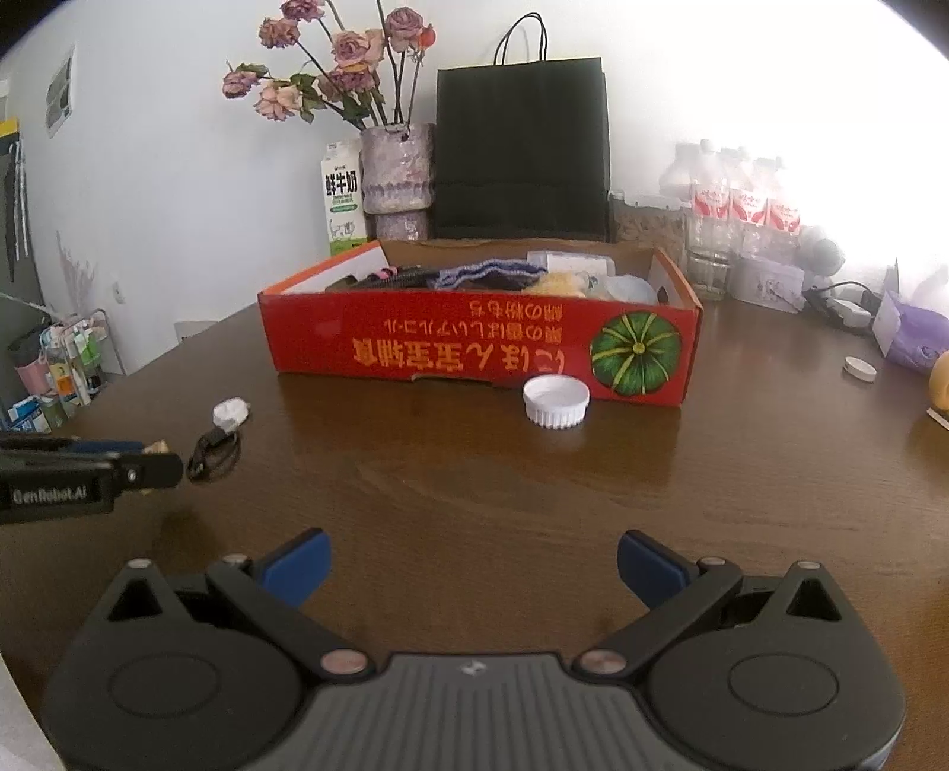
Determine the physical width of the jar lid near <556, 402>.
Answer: Close to 1.6 inches.
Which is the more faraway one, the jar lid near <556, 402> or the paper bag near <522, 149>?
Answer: The paper bag, by depth.
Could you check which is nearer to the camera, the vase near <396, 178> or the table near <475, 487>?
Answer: Closer: the table
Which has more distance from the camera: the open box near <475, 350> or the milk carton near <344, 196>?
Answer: The milk carton, it's more distant.
